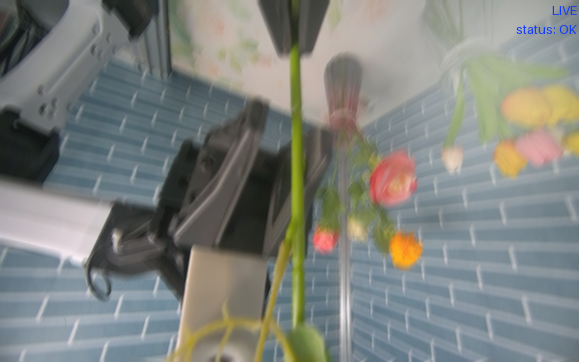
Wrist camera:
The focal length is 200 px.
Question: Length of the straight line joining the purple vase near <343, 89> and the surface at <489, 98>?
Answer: Roughly 27.5 centimetres.

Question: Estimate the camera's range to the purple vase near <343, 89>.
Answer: That's 50.2 centimetres.

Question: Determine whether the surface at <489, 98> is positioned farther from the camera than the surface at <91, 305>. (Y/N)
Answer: N.

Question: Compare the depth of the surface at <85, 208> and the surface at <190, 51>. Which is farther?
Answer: The surface at <190, 51> is deeper.

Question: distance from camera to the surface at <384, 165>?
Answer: I'd estimate 31.5 centimetres.

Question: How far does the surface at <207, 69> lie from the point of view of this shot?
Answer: I'd say 63.4 centimetres.

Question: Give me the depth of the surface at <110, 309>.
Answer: Somewhere near 46.2 centimetres.

